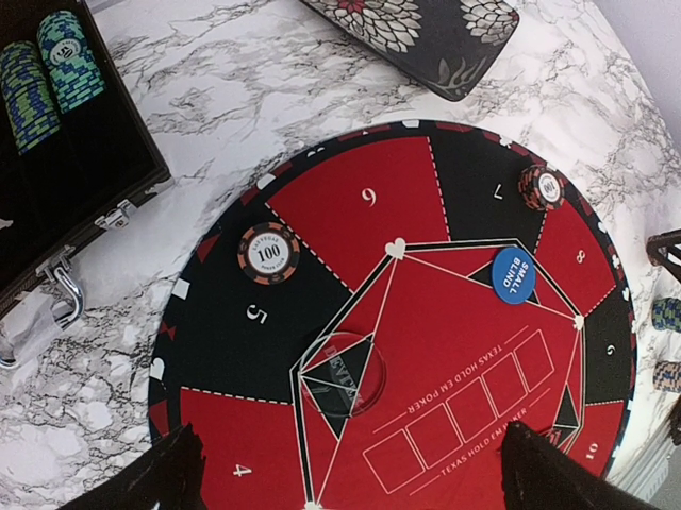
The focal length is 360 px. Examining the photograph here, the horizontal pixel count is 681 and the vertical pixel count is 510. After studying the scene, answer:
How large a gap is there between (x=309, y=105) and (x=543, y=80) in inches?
10.74

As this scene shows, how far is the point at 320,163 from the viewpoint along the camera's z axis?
0.256 meters

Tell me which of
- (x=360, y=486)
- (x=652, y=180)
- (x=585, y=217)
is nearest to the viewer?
(x=360, y=486)

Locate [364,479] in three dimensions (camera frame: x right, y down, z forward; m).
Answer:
(0.013, 0.164, 0.237)

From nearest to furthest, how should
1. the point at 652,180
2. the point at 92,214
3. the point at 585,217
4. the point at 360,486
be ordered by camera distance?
the point at 92,214
the point at 360,486
the point at 585,217
the point at 652,180

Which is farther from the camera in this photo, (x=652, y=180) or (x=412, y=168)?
(x=652, y=180)

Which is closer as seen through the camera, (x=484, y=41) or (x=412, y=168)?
(x=412, y=168)

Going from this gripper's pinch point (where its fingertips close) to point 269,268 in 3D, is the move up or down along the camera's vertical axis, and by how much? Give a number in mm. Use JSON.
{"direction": "up", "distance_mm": 49}

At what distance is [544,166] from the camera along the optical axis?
0.926 ft

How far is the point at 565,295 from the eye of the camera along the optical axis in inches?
11.64

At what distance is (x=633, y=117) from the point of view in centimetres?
37.4

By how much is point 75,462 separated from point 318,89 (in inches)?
13.91

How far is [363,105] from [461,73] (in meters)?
0.097

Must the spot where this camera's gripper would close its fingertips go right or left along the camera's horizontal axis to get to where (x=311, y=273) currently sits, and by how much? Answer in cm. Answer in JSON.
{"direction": "left", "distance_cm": 2.6}

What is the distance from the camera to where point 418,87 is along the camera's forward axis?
0.287 m

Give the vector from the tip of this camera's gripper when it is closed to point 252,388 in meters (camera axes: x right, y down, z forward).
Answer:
(-0.065, 0.032, 0.135)

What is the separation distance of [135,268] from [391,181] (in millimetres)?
197

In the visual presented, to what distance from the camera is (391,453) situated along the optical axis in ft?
0.799

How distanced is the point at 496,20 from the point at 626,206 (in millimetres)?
263

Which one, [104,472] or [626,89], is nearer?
[104,472]

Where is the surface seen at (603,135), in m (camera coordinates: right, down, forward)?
(0.315, -0.156, 0.345)

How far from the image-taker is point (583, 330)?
298mm

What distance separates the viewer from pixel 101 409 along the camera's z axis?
7.97 inches

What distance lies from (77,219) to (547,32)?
53.2cm

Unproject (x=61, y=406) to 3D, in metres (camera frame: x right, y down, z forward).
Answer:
(-0.213, 0.107, 0.194)

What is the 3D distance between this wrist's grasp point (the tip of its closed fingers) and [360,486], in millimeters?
184

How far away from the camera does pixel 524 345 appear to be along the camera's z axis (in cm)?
27.9
